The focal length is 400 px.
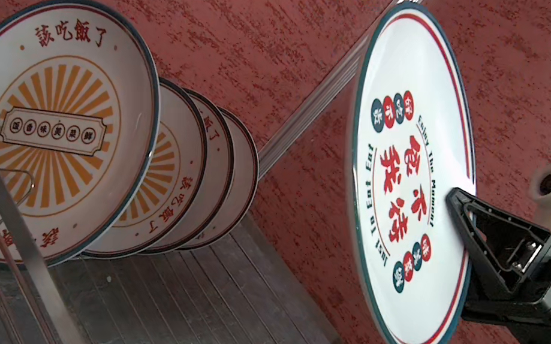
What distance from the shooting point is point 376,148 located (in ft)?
0.742

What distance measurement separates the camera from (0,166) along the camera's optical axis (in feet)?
1.038

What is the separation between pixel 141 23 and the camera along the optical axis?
591 millimetres

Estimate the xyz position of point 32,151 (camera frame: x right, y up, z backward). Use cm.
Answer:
(-19.2, 1.4, -31.3)

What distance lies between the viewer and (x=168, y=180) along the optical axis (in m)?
0.388

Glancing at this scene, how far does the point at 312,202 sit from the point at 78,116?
643mm

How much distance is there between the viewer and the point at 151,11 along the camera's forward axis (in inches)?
23.08

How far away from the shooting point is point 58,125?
1.031 feet

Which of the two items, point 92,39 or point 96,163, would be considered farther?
point 92,39

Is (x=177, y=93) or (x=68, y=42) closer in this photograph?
(x=68, y=42)

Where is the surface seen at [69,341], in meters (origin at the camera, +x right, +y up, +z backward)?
(-0.106, -0.081, -0.198)

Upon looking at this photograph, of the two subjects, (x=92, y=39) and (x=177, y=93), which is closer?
(x=92, y=39)

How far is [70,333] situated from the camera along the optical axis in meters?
0.199

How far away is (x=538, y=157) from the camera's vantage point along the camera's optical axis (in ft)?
2.346

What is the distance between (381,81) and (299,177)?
0.712 metres

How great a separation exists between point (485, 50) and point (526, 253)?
23.74 inches

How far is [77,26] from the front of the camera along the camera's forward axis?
325mm

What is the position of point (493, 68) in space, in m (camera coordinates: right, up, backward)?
(0.406, 0.179, -0.788)

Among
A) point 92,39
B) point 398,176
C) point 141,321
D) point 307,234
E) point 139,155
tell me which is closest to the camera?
point 398,176

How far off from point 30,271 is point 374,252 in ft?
0.608

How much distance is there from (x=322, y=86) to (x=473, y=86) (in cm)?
30.3

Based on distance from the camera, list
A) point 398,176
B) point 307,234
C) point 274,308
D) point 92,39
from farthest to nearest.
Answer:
point 307,234
point 274,308
point 92,39
point 398,176

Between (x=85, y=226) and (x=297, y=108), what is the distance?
71.2 cm
